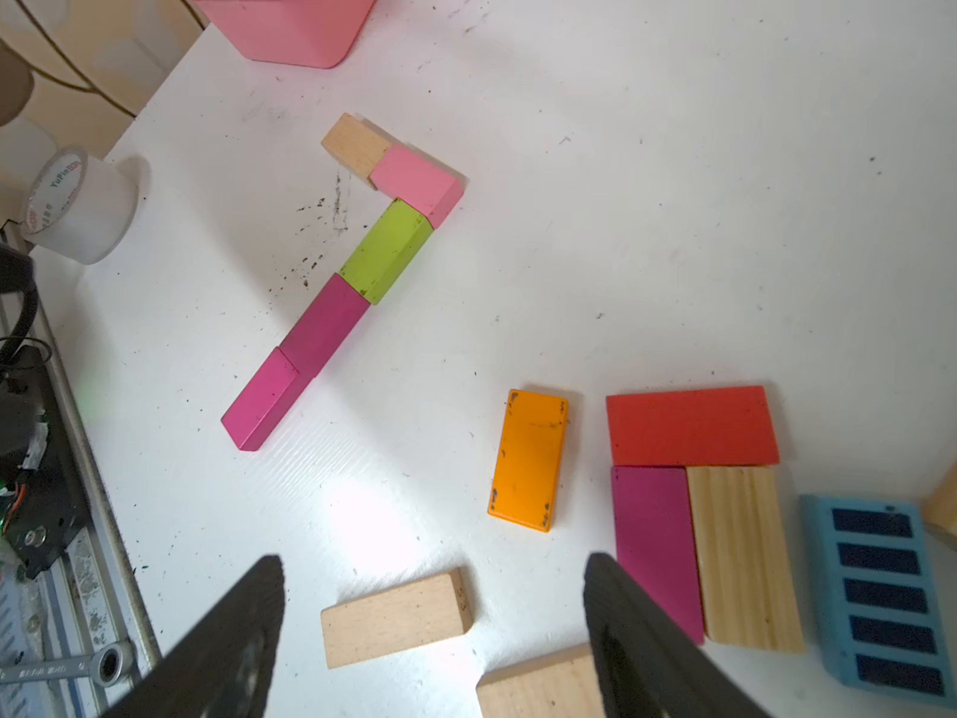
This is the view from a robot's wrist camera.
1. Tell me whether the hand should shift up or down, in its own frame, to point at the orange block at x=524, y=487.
down
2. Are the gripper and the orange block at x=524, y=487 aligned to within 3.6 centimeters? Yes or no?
no
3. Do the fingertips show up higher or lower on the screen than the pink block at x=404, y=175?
lower
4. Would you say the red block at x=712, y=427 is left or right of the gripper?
right
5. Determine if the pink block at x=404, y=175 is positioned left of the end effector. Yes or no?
yes
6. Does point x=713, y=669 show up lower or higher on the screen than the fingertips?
lower
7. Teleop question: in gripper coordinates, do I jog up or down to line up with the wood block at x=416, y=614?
down
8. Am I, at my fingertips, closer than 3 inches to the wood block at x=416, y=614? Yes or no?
no
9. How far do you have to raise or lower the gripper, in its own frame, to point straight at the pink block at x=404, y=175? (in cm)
7 up
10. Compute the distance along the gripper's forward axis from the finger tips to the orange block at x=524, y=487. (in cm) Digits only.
8
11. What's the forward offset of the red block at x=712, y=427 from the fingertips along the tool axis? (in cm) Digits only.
7
